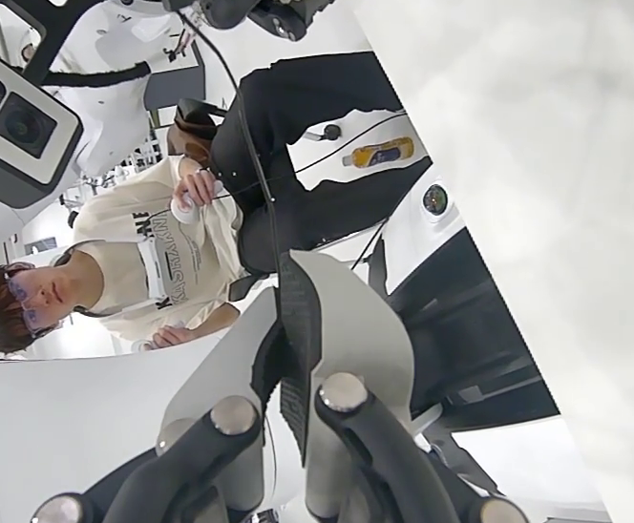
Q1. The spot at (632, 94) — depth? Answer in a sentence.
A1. In camera coordinates, the spot at (632, 94) has a depth of 7.8 inches.

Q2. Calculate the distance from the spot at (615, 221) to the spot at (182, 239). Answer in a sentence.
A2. Measured in 3D, the distance from the spot at (615, 221) to the spot at (182, 239) is 37.9 inches.

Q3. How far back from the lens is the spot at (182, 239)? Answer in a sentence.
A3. The photo places the spot at (182, 239) at a depth of 41.8 inches.

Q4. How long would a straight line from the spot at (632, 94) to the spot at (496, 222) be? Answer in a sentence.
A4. As the crow flies, the spot at (632, 94) to the spot at (496, 222) is 4.6 inches.

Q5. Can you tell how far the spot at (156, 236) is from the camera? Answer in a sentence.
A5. The photo places the spot at (156, 236) at a depth of 40.6 inches.

